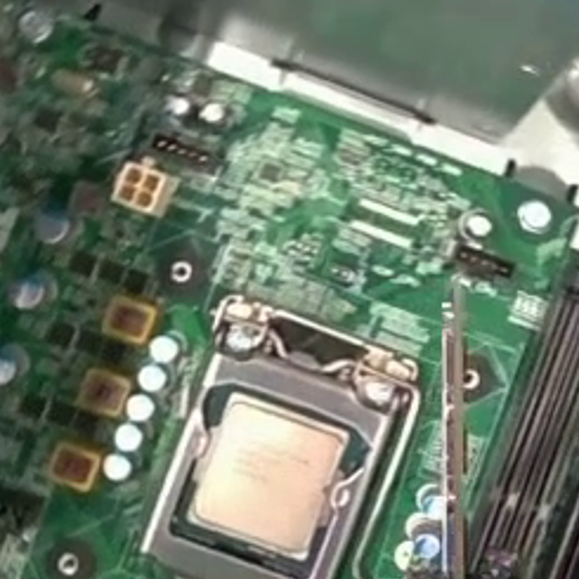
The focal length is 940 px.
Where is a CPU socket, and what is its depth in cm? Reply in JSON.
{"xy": [265, 502], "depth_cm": 22.1}
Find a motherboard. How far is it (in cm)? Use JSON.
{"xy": [102, 419], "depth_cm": 22.5}
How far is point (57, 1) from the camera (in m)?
0.24
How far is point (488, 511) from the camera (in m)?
0.22
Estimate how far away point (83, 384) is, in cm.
21.9
